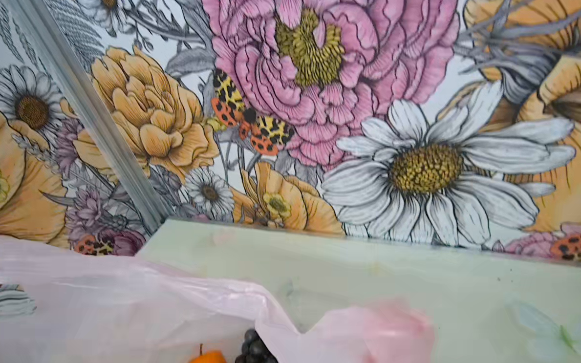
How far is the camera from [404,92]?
1.487 ft

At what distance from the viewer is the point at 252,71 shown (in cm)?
53.3

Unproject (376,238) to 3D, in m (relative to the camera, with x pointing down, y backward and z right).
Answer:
(0.103, -0.601, 0.159)

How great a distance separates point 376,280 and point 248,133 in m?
0.320

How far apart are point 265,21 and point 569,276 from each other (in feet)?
1.731

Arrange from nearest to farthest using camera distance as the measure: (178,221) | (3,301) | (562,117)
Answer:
(562,117), (3,301), (178,221)

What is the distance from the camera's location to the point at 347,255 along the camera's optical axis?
56.6 cm

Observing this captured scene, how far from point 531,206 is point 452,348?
0.718ft

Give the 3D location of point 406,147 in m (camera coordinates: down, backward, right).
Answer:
(-0.041, -0.490, 0.168)

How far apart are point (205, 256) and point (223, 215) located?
0.420 ft

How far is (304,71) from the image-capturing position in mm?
496

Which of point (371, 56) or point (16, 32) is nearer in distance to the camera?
point (371, 56)

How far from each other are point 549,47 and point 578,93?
0.194 feet

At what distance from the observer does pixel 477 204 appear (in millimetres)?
490

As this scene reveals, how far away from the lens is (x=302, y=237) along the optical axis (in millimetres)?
633

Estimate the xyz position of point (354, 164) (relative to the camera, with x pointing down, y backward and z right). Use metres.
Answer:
(-0.021, -0.540, 0.102)

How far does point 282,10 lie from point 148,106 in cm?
33.7

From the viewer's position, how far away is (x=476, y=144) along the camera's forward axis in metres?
0.447

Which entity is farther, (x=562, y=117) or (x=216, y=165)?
(x=216, y=165)

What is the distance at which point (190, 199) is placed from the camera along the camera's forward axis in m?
0.782

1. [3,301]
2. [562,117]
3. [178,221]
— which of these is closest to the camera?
[562,117]

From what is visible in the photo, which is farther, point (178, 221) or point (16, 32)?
point (178, 221)

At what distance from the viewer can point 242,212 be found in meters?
0.728
